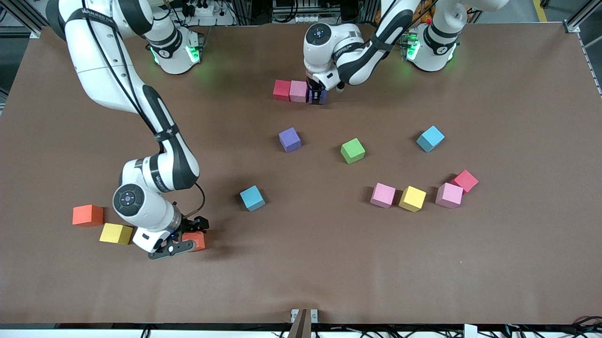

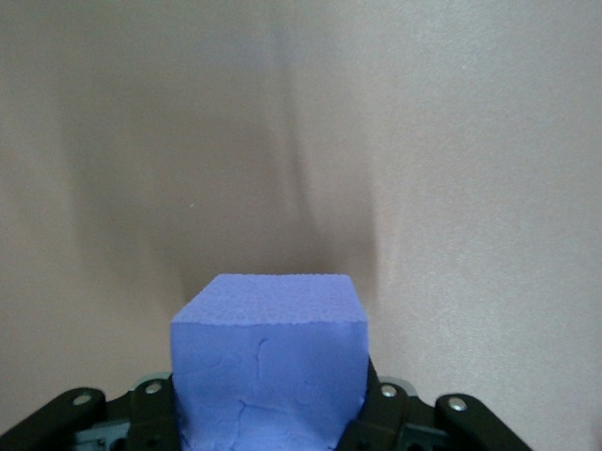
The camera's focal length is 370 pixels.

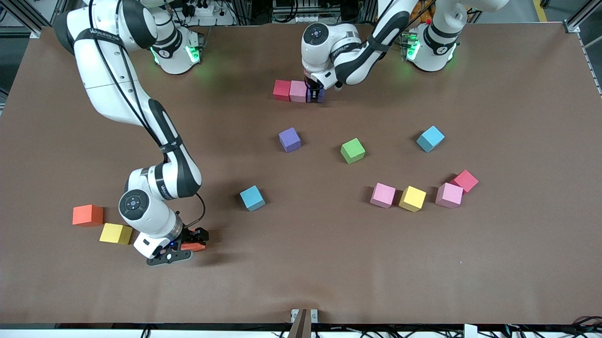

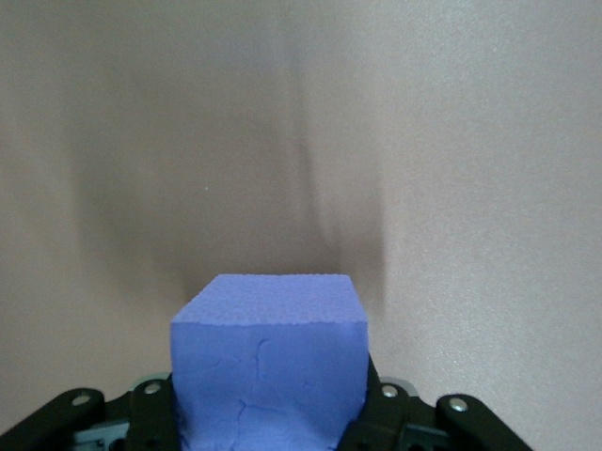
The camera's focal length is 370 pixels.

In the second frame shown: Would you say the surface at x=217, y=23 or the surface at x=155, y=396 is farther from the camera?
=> The surface at x=217, y=23.
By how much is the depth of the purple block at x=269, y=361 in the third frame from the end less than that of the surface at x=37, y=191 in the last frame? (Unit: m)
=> 0.079 meters.
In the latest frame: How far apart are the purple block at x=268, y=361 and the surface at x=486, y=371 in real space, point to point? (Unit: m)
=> Around 0.116 meters.
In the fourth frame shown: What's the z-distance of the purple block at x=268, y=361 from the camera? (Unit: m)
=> Around 0.109 meters.
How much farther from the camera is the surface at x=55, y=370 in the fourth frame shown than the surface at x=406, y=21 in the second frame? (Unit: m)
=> 0.044 meters.
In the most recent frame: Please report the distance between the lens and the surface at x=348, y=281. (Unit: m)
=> Around 0.157 meters.
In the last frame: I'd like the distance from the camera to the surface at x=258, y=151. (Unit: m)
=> Around 0.169 meters.
